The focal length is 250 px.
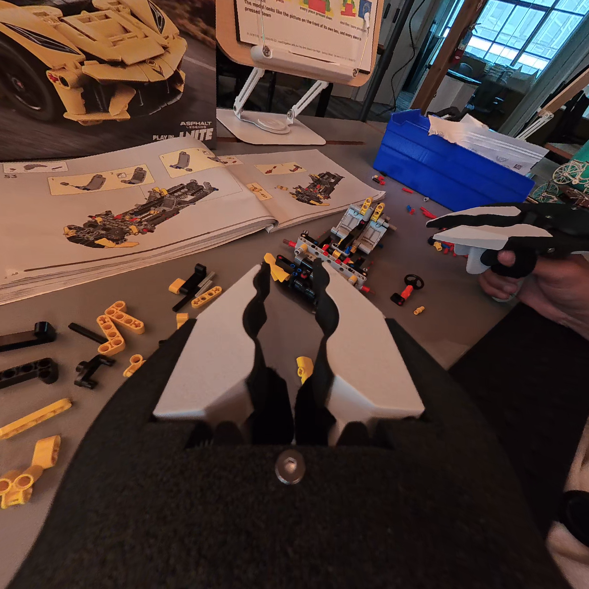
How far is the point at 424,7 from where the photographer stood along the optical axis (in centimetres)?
411.7

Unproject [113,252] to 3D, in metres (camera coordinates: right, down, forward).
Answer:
(-0.170, -0.039, 0.232)

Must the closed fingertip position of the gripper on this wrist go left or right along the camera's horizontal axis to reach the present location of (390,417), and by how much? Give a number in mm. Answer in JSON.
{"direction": "right", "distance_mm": 25}

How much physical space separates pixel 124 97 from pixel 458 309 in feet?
1.600

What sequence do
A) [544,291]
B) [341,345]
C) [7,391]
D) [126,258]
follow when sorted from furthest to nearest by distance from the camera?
[544,291] > [126,258] > [7,391] > [341,345]

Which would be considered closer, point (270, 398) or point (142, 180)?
point (270, 398)

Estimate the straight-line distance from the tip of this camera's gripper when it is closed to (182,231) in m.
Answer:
0.173

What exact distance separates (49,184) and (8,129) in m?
0.064

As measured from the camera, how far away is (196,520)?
4.3 centimetres

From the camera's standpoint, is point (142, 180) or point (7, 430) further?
point (142, 180)

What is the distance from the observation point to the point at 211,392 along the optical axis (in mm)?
68

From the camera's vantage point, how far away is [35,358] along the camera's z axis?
6.49 inches

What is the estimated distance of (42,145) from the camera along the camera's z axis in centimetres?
28.4

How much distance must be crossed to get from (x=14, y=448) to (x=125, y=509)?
0.528 ft

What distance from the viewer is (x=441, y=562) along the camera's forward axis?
3.9 centimetres

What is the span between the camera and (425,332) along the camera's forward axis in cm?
26.8

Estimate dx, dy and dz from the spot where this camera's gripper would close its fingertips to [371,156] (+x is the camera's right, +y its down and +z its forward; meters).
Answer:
(0.187, -0.323, 0.452)

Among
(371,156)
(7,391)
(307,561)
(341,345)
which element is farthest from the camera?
(371,156)

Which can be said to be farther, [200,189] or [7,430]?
[200,189]

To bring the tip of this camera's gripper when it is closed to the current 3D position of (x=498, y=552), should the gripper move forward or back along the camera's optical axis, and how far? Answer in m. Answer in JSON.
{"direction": "back", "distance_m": 0.113}

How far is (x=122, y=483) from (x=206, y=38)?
46.0cm

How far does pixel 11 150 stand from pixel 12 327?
0.768 ft

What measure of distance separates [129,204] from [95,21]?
0.179 m

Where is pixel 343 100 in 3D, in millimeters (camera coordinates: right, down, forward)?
(855, -3376, 4292)

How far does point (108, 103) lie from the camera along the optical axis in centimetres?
29.6

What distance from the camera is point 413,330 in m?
0.266

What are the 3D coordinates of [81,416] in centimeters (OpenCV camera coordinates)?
(-13.1, 7.5, 15.2)
